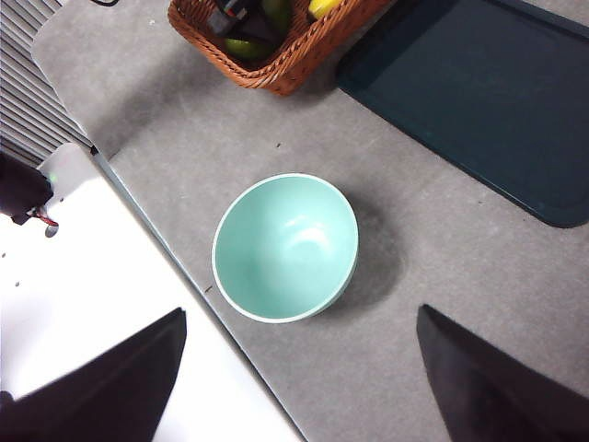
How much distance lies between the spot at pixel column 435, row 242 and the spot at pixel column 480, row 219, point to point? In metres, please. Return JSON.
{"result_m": 0.039}
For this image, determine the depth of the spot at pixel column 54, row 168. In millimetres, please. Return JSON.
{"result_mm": 515}
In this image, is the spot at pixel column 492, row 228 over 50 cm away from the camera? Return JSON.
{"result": false}
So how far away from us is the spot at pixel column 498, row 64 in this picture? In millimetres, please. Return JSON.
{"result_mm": 374}
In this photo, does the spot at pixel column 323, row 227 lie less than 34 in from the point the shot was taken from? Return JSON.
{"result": true}
